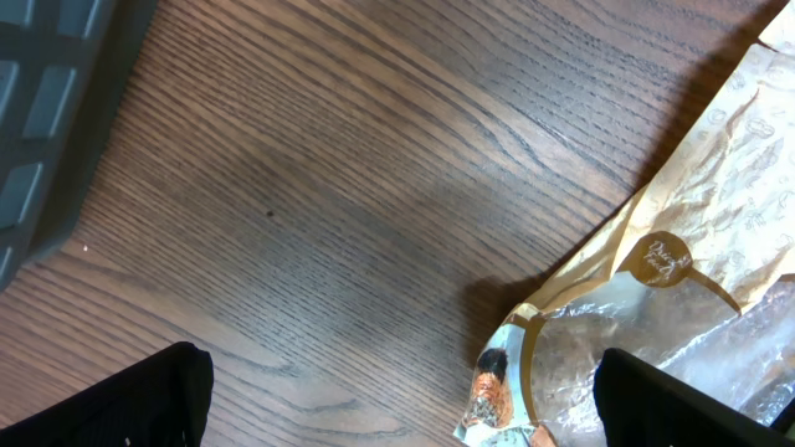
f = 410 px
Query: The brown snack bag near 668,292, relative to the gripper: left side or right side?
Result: Right, no doubt.
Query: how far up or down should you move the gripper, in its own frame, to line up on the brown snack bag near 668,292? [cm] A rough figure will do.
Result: The gripper should go 2 cm down.
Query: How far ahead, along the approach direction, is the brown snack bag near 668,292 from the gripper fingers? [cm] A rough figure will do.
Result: Still 6 cm.
